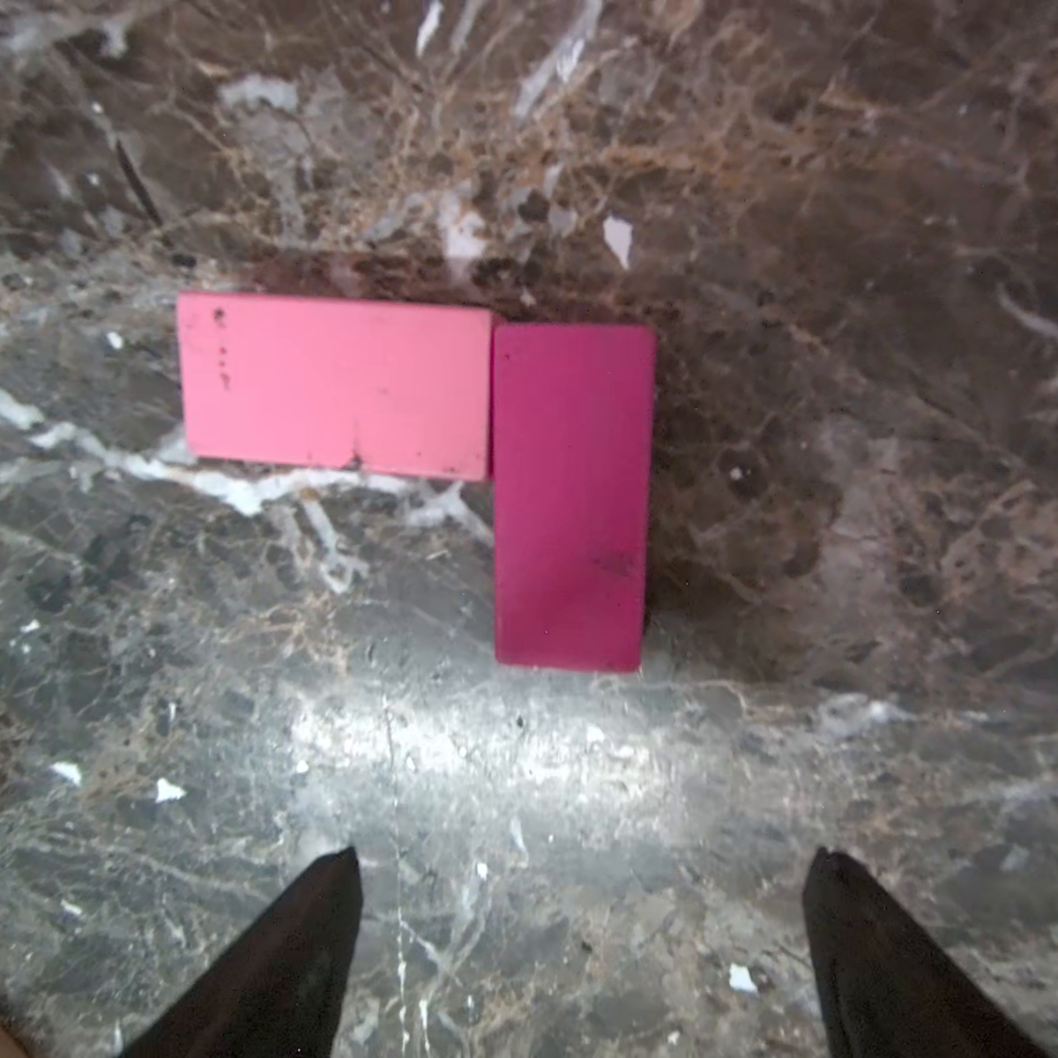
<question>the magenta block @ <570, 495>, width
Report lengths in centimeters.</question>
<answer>roughly 2.9 cm</answer>
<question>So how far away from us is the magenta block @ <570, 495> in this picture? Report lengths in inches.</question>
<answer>roughly 4.3 in</answer>
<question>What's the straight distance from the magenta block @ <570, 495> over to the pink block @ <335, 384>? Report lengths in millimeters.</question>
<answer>roughly 48 mm</answer>
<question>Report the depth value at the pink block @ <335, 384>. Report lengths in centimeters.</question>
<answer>roughly 11.0 cm</answer>
